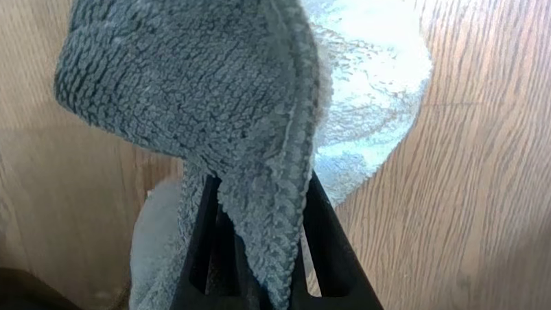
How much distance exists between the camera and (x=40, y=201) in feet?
1.523

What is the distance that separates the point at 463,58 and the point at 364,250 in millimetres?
233

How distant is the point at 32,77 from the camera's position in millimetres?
417

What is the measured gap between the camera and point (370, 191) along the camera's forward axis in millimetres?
505

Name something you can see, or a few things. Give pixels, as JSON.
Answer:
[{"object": "cloth", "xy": [193, 56]}]

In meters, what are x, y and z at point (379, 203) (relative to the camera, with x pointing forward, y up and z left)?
(0.510, -0.054, -0.113)

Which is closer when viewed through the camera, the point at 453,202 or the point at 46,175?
the point at 46,175

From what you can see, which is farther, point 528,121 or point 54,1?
point 528,121

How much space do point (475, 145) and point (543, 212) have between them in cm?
12.2

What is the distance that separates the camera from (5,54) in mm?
405

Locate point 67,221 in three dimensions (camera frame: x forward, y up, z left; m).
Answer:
(0.476, -0.075, 0.238)

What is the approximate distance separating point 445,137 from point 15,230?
488 mm

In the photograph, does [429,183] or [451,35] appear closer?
[451,35]

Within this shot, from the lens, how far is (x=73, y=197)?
0.466m

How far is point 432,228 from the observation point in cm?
52.8

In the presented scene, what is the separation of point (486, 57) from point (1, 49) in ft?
1.555

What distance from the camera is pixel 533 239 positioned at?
0.543 meters

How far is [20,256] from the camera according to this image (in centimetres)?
48.7
